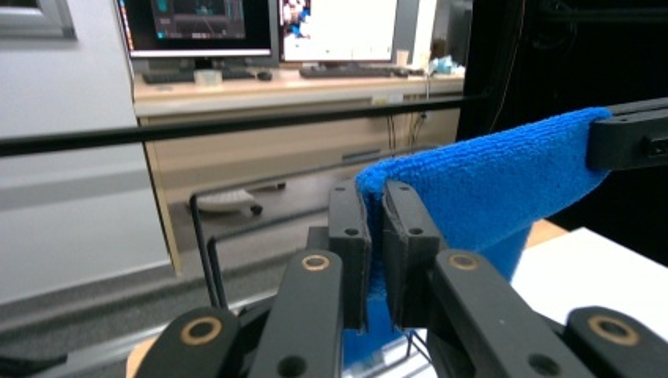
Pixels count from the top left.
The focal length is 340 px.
[INFO] sensor-to-cloth at (479,189) distance: 5.3 inches
[INFO] sensor-to-pixel (252,318) distance: 2.5 inches
[INFO] greater camera distance (pixel (408,140), pixel (345,222)): Pixel (408,140)
[INFO] distance camera to pixel (571,118): 6.2 inches
[INFO] pixel (59,202) range from camera: 43.8 inches
